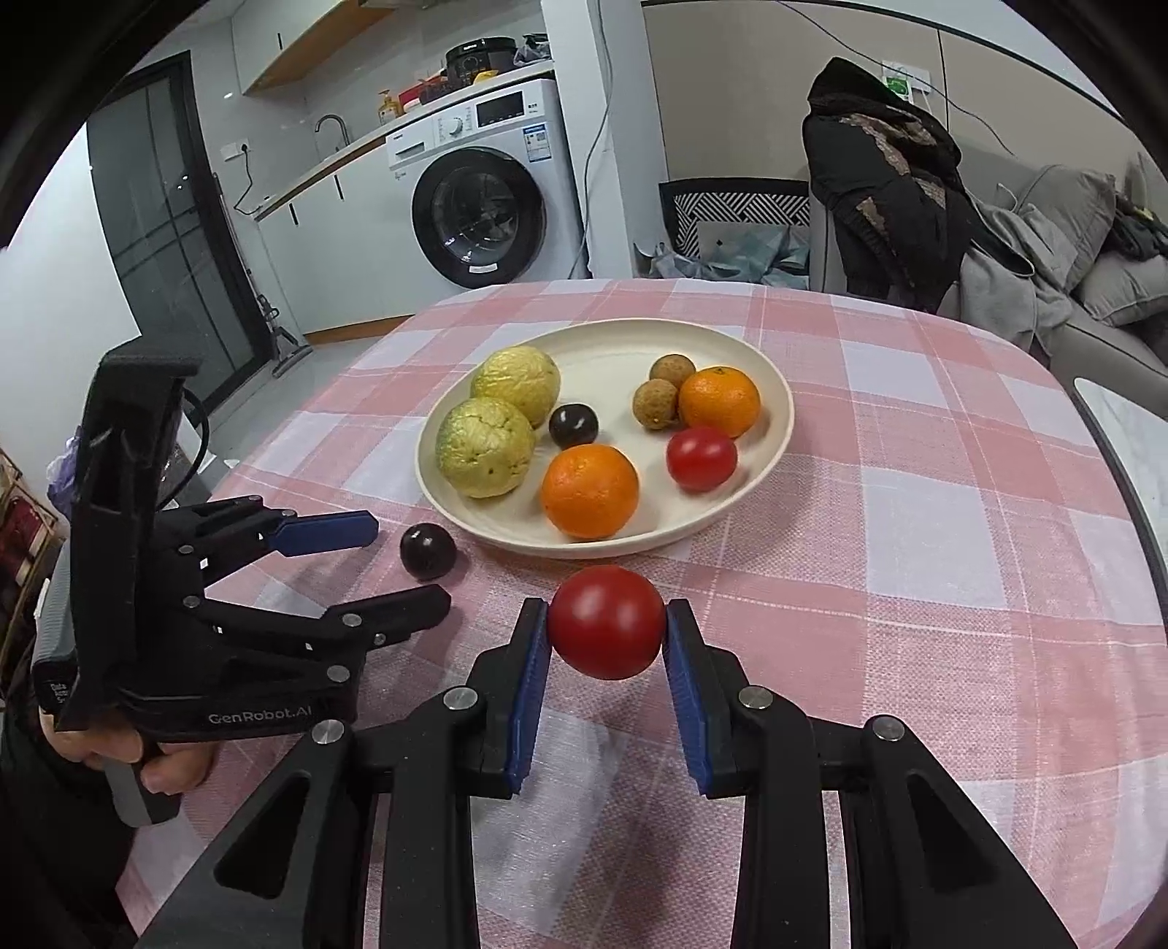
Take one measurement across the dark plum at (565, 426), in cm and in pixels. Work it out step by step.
Physical size: about 2.5 cm
Edge pixels: (548, 430), (597, 419)
Apparent size = sqrt((597 - 548)^2 + (430 - 419)^2) = 50 px
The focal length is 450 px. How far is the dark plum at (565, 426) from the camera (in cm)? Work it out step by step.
Distance from the camera = focal length * physical size / apparent size = 450 * 2.5 / 50 = 22.5 cm
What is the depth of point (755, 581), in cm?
16.7
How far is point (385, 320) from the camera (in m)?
1.640
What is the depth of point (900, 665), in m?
0.129
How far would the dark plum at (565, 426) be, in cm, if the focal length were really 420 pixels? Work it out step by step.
Distance from the camera = focal length * physical size / apparent size = 420 * 2.5 / 50 = 21.0 cm
